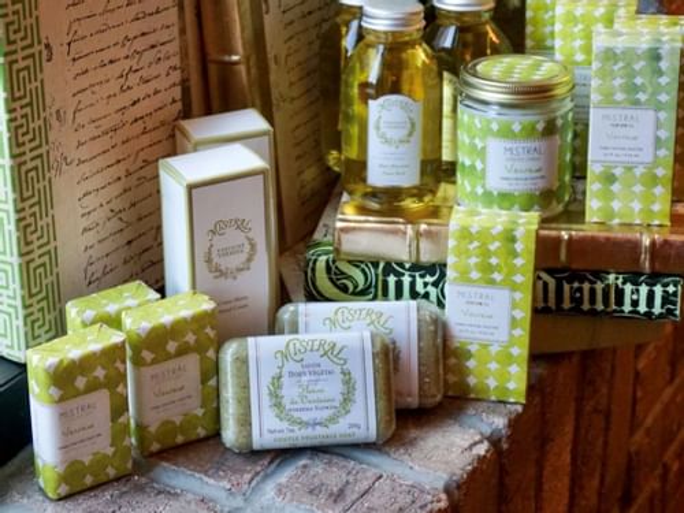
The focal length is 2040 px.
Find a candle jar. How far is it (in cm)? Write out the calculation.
Pixel: (515, 134)
Edges: (513, 55), (516, 209)
Apparent size = sqrt((516 - 513)^2 + (209 - 55)^2) = 154 px
Real size: about 10.0 cm
Depth = focal length * real size / apparent size = 2040 * 10.0 / 154 = 132.5 cm
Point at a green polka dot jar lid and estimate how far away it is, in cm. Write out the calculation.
Pixel: (516, 80)
Edges: (461, 78), (572, 80)
Apparent size = sqrt((572 - 461)^2 + (80 - 78)^2) = 111 px
Real size: about 7.2 cm
Depth = focal length * real size / apparent size = 2040 * 7.2 / 111 = 132.3 cm
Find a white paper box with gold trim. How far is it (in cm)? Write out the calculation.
Pixel: (222, 234)
Edges: (203, 152), (244, 335)
Apparent size = sqrt((244 - 203)^2 + (335 - 152)^2) = 188 px
Real size: about 11.8 cm
Depth = focal length * real size / apparent size = 2040 * 11.8 / 188 = 128.0 cm
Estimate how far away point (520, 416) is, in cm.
131.6
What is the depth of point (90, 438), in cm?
121.4
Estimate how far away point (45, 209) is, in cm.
126.8
